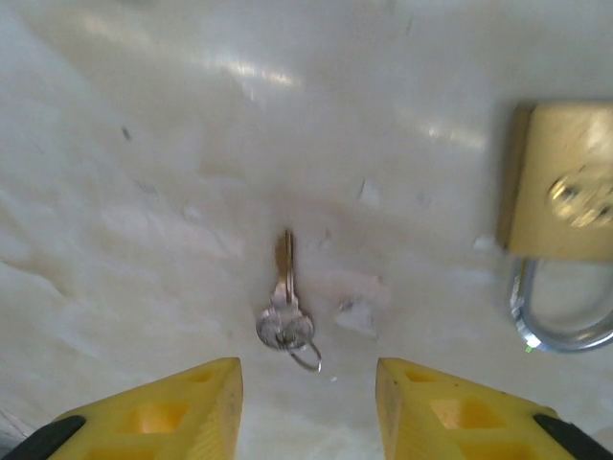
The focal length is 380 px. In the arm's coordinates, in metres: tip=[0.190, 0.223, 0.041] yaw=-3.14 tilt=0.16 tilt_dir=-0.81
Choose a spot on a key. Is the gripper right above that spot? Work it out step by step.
Key: at (284, 305)
Going straight down, the gripper lands at: (319, 305)
Offset right in the image ≈ -0.011 m
Offset up in the image ≈ 0.000 m
Image right, in the arm's axes = (cos(yaw), sin(yaw)) = (cos(-3.14), sin(-3.14)) = (-1.000, -0.002)
Image up, in the arm's axes = (-sin(yaw), cos(yaw)) = (0.002, -1.000)
Move = offset right × image right + offset up × image up = -0.011 × (-1.000, -0.002) + 0.000 × (0.002, -1.000) = (0.011, 0.000) m
New position = tip + move = (0.190, 0.223) + (0.011, 0.000) = (0.201, 0.223) m
Length of the move = √(0.011² + 0.000²) = 0.011 m
Lined up (within 0.02 m)? 0.011 < 0.02, so yes
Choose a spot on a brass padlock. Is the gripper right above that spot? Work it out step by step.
Brass padlock: at (560, 182)
Going straight down, the gripper lands at: (319, 305)
Offset right in the image ≈ 0.061 m
Offset up in the image ≈ 0.046 m
Image right, in the arm's axes = (cos(yaw), sin(yaw)) = (cos(-3.14), sin(-3.14)) = (-1.000, -0.002)
Image up, in the arm's axes = (-sin(yaw), cos(yaw)) = (0.002, -1.000)
Move = offset right × image right + offset up × image up = 0.061 × (-1.000, -0.002) + 0.046 × (0.002, -1.000) = (-0.061, -0.046) m
New position = tip + move = (0.190, 0.223) + (-0.061, -0.046) = (0.129, 0.177) m
Length of the move = √((-0.061)² + (-0.046)²) = 0.076 m
Lined up (within 0.02 m)? 0.076 ≥ 0.02, so no
